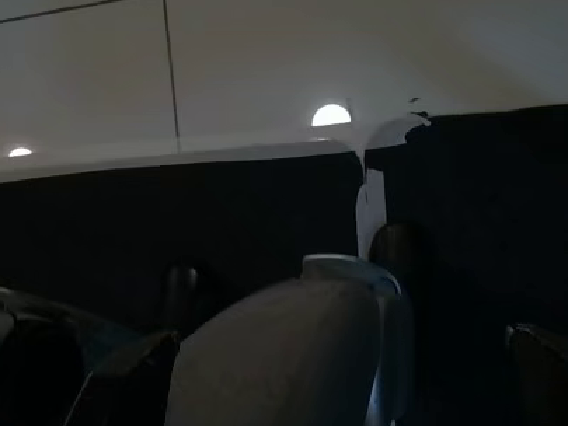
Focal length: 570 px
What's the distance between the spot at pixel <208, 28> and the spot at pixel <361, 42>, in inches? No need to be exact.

7in

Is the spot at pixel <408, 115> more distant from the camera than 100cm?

nope

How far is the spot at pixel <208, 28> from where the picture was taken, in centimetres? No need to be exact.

68cm

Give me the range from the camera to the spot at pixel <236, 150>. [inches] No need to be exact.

26in

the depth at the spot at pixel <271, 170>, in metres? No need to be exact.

0.66m

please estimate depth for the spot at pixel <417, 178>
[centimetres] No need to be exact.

62cm

